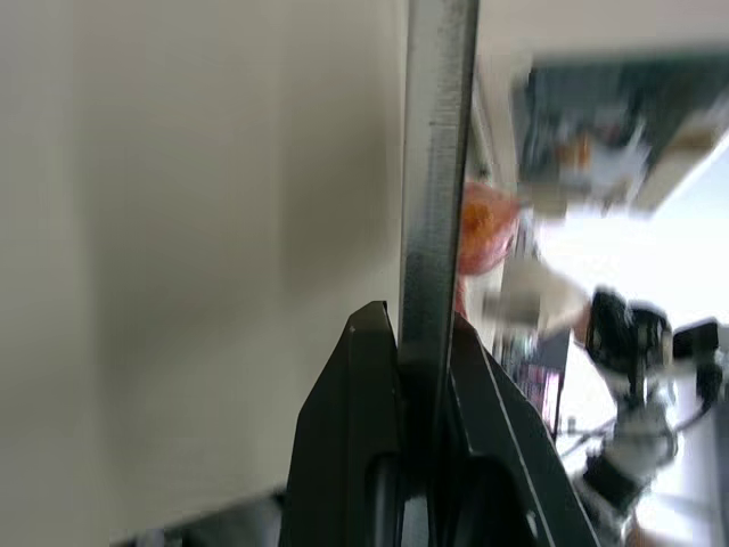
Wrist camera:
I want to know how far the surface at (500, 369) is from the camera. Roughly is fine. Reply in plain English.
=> Seen from the camera, the surface at (500, 369) lies at a depth of 7 centimetres.
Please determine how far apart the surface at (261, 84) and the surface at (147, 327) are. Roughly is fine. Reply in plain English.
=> From the surface at (261, 84) to the surface at (147, 327) it is 7 centimetres.
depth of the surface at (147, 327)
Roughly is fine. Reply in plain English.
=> The z-distance from the camera to the surface at (147, 327) is 9 centimetres.
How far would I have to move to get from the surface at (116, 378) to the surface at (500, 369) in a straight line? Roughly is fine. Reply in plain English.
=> The direct distance between the surface at (116, 378) and the surface at (500, 369) works out to 7 centimetres.
